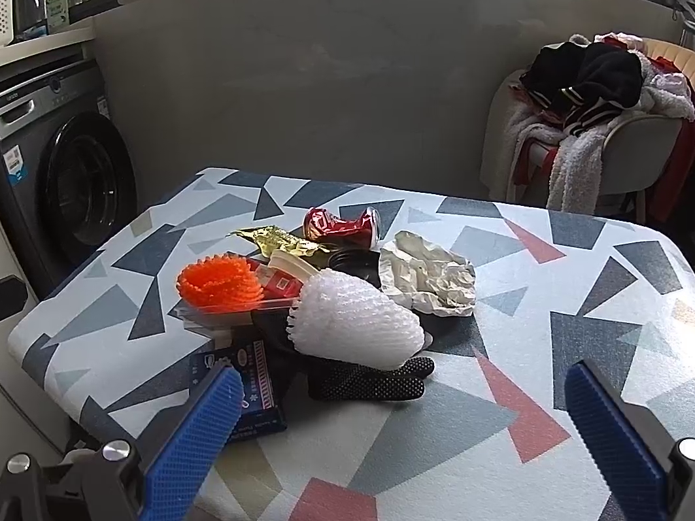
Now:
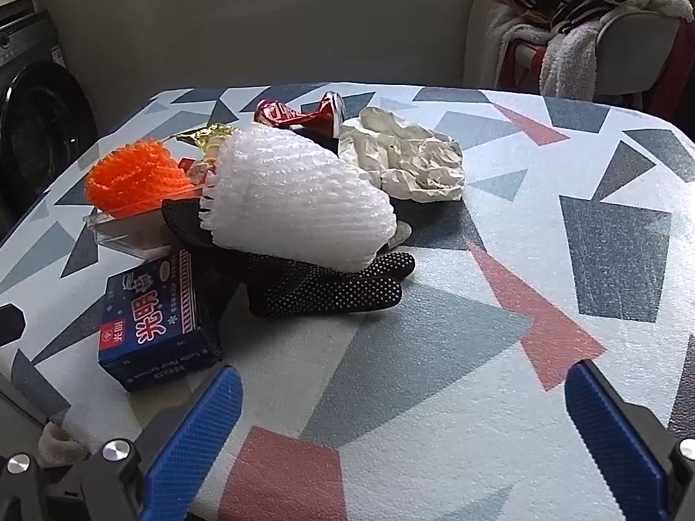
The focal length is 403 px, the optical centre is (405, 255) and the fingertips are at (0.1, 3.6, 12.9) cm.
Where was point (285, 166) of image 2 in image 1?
[356, 306]
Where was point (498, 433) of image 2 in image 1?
[487, 491]
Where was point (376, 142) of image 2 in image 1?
[408, 266]
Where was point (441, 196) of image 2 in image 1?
[457, 313]
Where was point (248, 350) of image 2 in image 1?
[307, 422]
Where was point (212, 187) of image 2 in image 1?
[296, 310]
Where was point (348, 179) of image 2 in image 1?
[395, 314]
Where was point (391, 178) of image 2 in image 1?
[420, 299]
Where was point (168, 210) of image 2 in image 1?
[257, 318]
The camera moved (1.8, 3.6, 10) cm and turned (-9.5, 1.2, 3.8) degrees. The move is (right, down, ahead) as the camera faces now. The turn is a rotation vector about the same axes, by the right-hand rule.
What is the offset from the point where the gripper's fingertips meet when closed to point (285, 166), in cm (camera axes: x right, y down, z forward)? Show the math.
Same point in image 1: (356, 306)
Lens distortion: too large to triangulate
Depth ≈ 19.1 cm
Right of the camera ≈ -5.9 cm
Down from the camera ≈ -4.4 cm
Offset = (right, down, depth) − fingertips = (-5.9, -4.4, 19.1) − (0.1, 3.6, 12.9) = (-6.0, -8.0, 6.2) cm
Would closing now pinch that exact spot? no
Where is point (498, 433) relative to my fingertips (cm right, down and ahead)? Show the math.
Same point in image 1: (487, 491)
Lens distortion: too large to triangulate
Depth ≈ 20.1 cm
Right of the camera ≈ 5.1 cm
Down from the camera ≈ 9.8 cm
Offset = (right, down, depth) − fingertips = (5.1, 9.8, 20.1) − (0.1, 3.6, 12.9) = (5.0, 6.2, 7.2) cm
Would closing now pinch that exact spot? no
